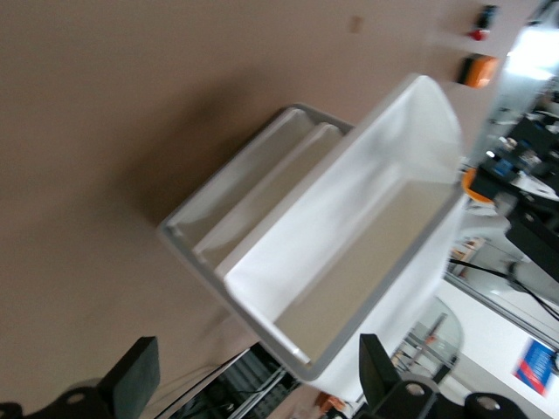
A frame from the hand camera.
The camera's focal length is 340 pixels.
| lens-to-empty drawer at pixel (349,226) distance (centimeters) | 40 |
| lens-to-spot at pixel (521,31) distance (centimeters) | 122 |
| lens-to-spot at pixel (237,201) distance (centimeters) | 47 |
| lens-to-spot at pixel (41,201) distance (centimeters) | 33 |
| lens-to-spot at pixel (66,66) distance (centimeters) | 29 |
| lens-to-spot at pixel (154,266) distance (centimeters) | 49 |
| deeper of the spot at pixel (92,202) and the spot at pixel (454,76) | spot at pixel (454,76) |
